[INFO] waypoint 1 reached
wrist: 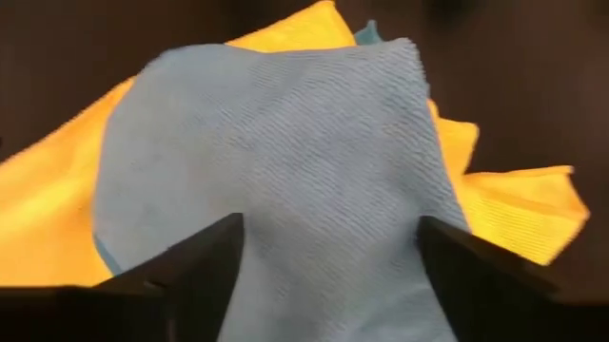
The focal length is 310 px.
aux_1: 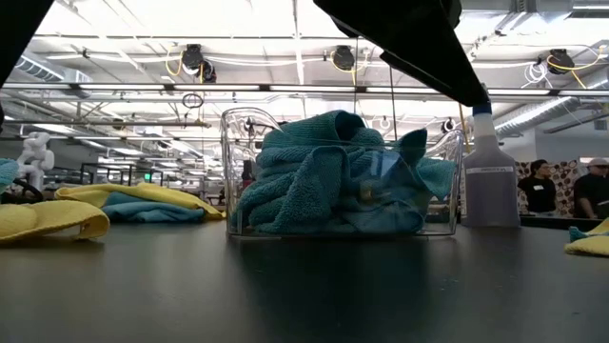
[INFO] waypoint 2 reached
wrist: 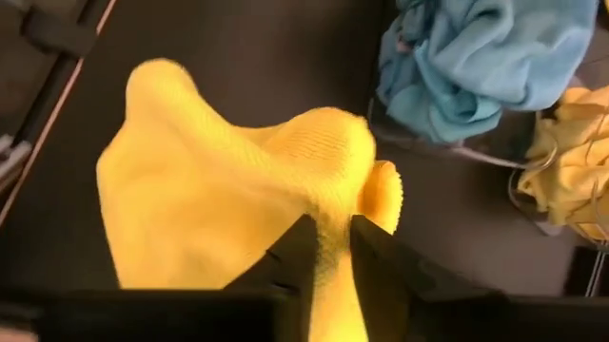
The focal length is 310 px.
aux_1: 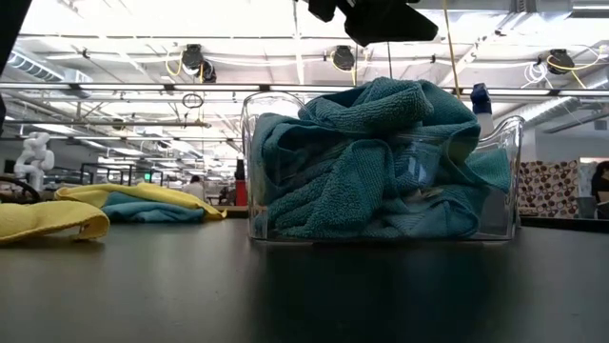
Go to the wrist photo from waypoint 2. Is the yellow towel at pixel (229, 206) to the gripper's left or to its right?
left
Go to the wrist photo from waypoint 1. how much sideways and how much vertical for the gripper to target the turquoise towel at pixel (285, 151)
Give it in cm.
1.8 to the left and 2.4 up
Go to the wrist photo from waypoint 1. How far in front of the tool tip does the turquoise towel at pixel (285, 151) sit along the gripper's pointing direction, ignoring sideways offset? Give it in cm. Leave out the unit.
1.1
